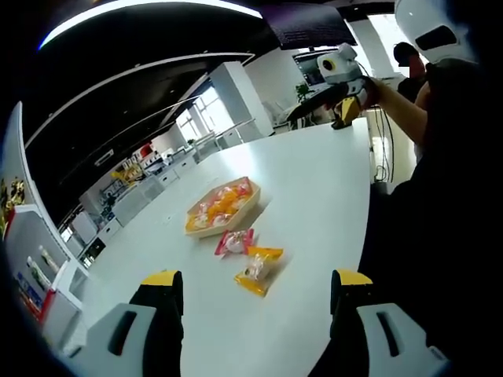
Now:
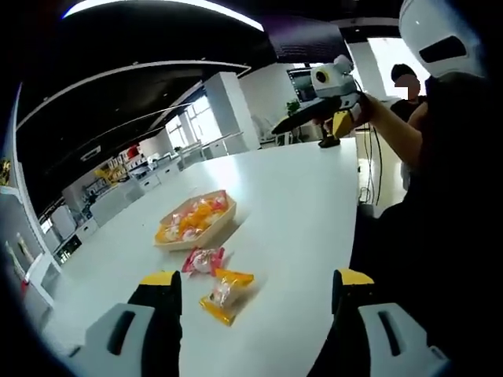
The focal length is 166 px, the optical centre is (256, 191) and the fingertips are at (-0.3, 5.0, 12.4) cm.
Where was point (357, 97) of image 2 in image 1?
[362, 83]
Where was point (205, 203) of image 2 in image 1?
[230, 191]
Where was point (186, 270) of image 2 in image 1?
[219, 253]
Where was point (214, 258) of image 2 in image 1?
[246, 238]
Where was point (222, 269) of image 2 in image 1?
[253, 246]
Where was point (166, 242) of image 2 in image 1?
[197, 230]
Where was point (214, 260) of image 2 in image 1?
[246, 239]
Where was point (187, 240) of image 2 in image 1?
[217, 226]
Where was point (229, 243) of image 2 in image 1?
[257, 224]
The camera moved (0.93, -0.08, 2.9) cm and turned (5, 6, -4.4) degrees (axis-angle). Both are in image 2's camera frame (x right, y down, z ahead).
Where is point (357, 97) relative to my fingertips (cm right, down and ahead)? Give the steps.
Same point in image 1: (362, 83)
Lens distortion: too large to triangulate
Depth by eye: about 19.9 cm
Right of the camera: about 16.1 cm
Down from the camera: about -15.0 cm
From the fingertips = (right, down, depth) - fingertips = (16.1, -15.0, 19.9) - (-0.3, 5.0, 12.4) = (16.4, -20.0, 7.5) cm
Would the fingertips close on that exact spot? no
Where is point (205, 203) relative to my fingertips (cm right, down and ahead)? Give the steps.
Same point in image 1: (230, 191)
Lens distortion: small
With the camera's turn undone = (230, 191) rotated by (-5, -6, 4.4) degrees = (211, 203)
Shift in x = 211 - 205 = 6 px, too small to triangulate
Depth by eye: about 33.8 cm
Right of the camera: about -10.8 cm
Down from the camera: about 2.6 cm
From the fingertips = (right, down, depth) - fingertips = (-10.8, 2.6, 33.8) - (-0.3, 5.0, 12.4) = (-10.5, -2.4, 21.4) cm
Would the fingertips close on that exact spot? no
